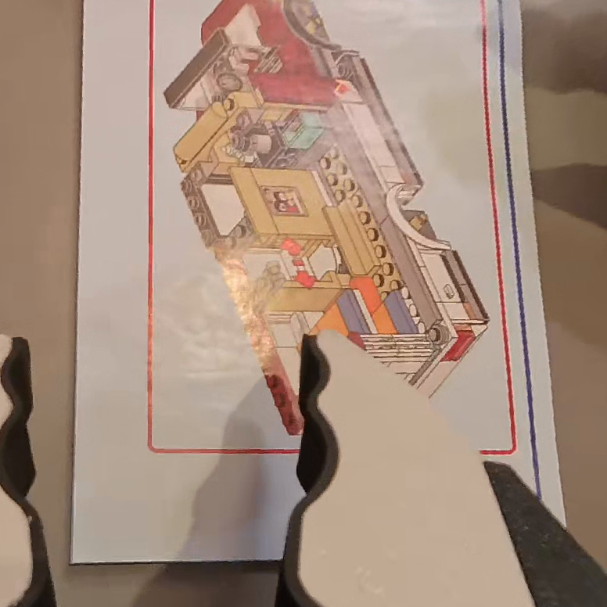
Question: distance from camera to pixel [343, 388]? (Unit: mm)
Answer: 109mm.

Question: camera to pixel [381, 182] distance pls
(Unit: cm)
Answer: 19.1cm.

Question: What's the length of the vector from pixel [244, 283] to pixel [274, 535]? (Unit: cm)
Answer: 6.6cm.

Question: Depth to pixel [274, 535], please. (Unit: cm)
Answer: 15.4cm.

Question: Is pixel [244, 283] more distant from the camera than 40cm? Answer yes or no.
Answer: No.

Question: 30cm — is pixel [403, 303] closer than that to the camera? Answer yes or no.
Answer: Yes.

